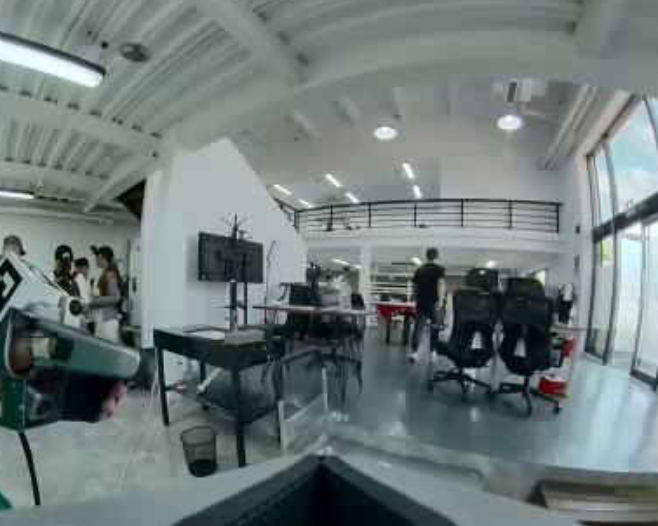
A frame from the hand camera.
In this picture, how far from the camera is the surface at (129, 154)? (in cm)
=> Around 290.6 cm
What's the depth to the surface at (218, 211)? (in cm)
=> Around 396.0 cm
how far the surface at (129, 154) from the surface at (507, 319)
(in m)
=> Around 4.559 m
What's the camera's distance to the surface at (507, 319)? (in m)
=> Around 1.977 m
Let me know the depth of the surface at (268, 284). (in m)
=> Around 4.855 m
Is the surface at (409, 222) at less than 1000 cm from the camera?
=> Yes
